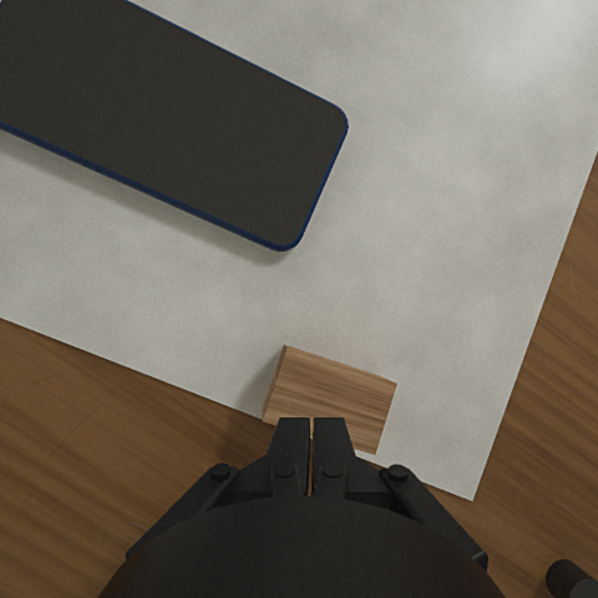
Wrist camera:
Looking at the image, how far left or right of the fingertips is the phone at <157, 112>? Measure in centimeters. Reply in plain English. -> The left-right offset of the phone at <157, 112> with respect to the end effector is 7 centimeters to the left.
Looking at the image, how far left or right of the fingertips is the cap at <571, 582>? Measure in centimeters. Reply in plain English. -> The left-right offset of the cap at <571, 582> with respect to the end effector is 12 centimeters to the right.
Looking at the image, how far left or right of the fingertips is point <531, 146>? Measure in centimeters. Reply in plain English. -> The left-right offset of point <531, 146> with respect to the end effector is 11 centimeters to the right.
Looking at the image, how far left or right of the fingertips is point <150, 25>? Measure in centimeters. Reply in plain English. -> The left-right offset of point <150, 25> with respect to the end effector is 7 centimeters to the left.
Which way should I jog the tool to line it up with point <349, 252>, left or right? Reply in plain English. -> In the photo, point <349, 252> is found to the right of the gripper.
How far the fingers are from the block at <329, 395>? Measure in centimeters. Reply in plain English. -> From the fingertips, the distance to the block at <329, 395> comes to 4 centimeters.
